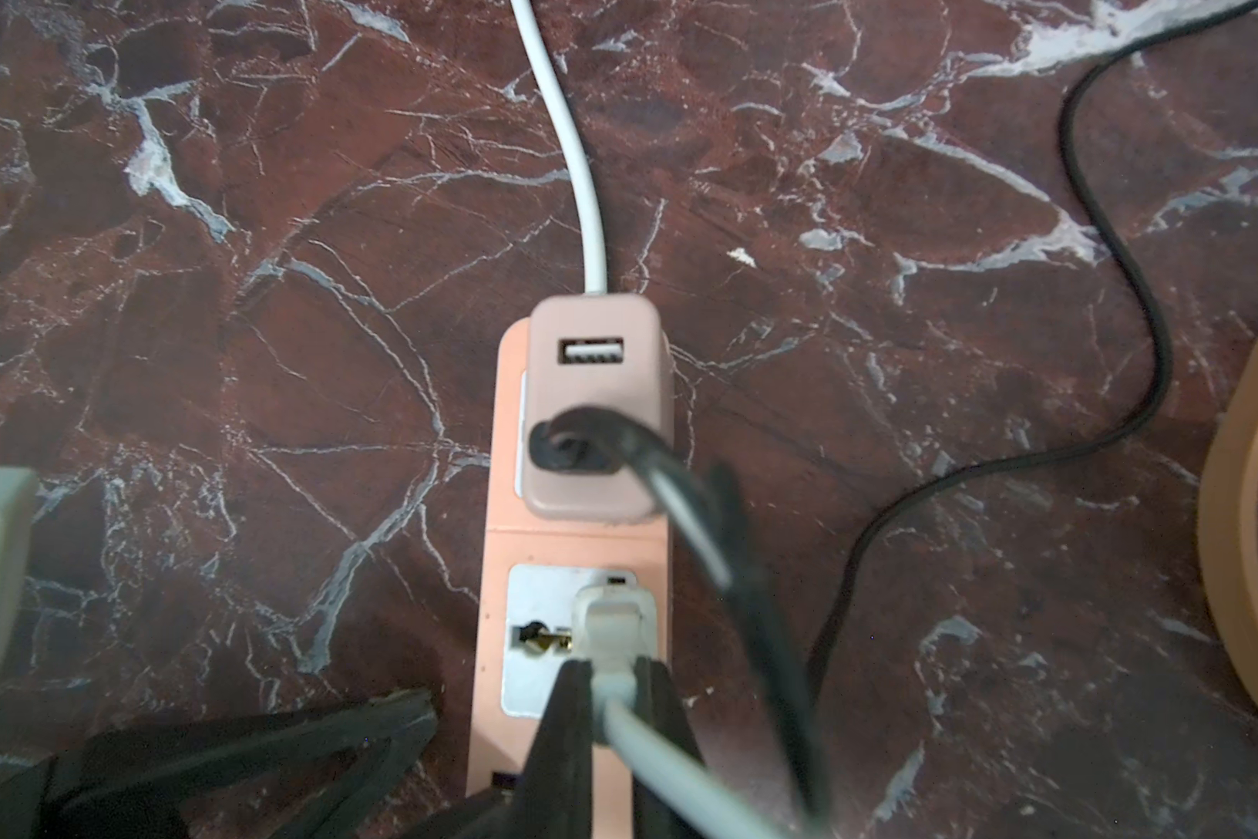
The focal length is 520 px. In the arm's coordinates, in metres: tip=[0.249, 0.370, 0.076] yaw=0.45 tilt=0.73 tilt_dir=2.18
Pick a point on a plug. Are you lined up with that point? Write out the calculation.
Plug: at (595, 338)
Going straight down, the gripper lands at: (614, 687)
Gap right in the picture ≈ -0.002 m
Gap up in the picture ≈ 0.059 m
Picture right, in the arm's axes = (cos(yaw), sin(yaw)) = (cos(0.45), sin(0.45)) = (0.900, 0.435)
Picture up, in the arm's axes = (-sin(yaw), cos(yaw)) = (-0.435, 0.900)
Move = gap right × picture right + gap up × picture up = -0.002 × (0.900, 0.435) + 0.059 × (-0.435, 0.900) = (-0.027, 0.052) m
New position = tip + move = (0.249, 0.370) + (-0.027, 0.052) = (0.222, 0.422) m
Length of the move = √((-0.027)² + 0.052²) = 0.059 m
Lined up (within 0.02 m)? 0.059 ≥ 0.02, so no
